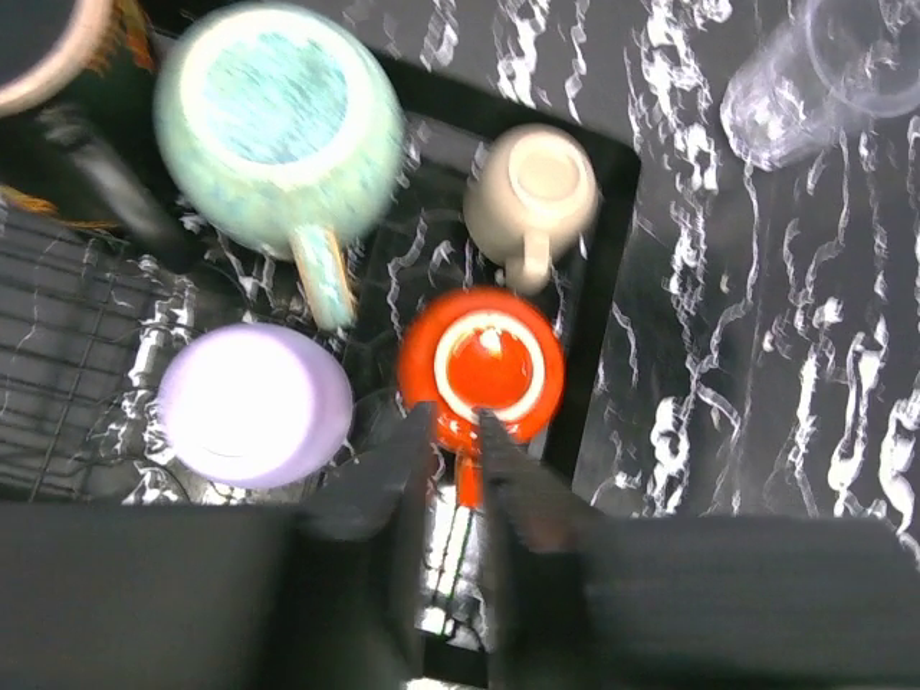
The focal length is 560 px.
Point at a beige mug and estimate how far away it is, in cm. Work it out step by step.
Position in the image: (532, 201)
Edge pixels: (488, 258), (572, 140)
Size in pixels = √((572 − 488)² + (258 − 140)²) = 145 px
True size ≈ 7.6 cm
Distance = focal length × true size / size in pixels = 560 × 7.6 / 145 = 29.4 cm
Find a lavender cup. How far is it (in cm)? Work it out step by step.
Position in the image: (253, 401)
Edge pixels: (255, 324), (255, 488)
Size in pixels = 488 − 324 = 164 px
True size ≈ 5.9 cm
Distance = focal length × true size / size in pixels = 560 × 5.9 / 164 = 20.1 cm
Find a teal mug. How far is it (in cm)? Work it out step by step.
Position in the image: (279, 115)
Edge pixels: (218, 230), (379, 64)
Size in pixels = √((379 − 218)² + (230 − 64)²) = 231 px
True size ≈ 10.1 cm
Distance = focal length × true size / size in pixels = 560 × 10.1 / 231 = 24.5 cm
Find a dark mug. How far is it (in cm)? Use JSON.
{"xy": [81, 164], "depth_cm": 20.6}
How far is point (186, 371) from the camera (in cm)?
19.3
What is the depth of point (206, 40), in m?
0.224
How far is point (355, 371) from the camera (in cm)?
32.9
